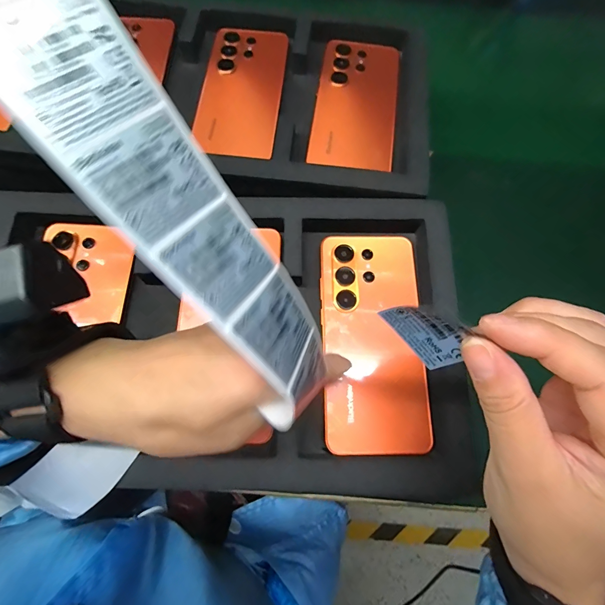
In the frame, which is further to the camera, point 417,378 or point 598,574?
point 417,378

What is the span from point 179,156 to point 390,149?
0.238m

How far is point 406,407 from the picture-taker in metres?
0.249

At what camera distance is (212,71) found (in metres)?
0.333

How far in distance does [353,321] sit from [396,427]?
8.4 centimetres

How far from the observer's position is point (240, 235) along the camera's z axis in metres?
0.140

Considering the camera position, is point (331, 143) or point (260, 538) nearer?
point (331, 143)

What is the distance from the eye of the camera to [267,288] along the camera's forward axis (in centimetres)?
14.3

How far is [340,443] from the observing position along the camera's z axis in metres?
0.240

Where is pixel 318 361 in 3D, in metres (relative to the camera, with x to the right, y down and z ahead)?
(0.008, 0.030, 0.170)

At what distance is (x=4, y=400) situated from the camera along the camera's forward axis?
14.4 cm

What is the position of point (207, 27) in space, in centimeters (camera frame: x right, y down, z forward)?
(-9.7, -28.2, 34.4)

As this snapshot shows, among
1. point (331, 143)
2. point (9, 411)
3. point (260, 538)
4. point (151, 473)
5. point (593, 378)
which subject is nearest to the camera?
point (593, 378)

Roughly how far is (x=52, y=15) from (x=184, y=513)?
0.462 meters

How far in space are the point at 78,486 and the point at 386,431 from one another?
207mm

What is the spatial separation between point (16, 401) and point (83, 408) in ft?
0.088

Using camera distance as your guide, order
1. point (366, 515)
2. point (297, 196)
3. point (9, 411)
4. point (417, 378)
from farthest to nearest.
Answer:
1. point (366, 515)
2. point (297, 196)
3. point (417, 378)
4. point (9, 411)

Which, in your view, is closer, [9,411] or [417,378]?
[9,411]

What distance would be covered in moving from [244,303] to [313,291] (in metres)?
0.153

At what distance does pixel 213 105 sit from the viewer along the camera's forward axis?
0.323 m

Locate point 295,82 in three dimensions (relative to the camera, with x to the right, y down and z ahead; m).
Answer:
(-0.007, -0.227, 0.345)

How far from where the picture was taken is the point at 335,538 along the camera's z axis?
0.455 metres

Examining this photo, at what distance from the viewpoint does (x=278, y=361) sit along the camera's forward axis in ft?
0.453
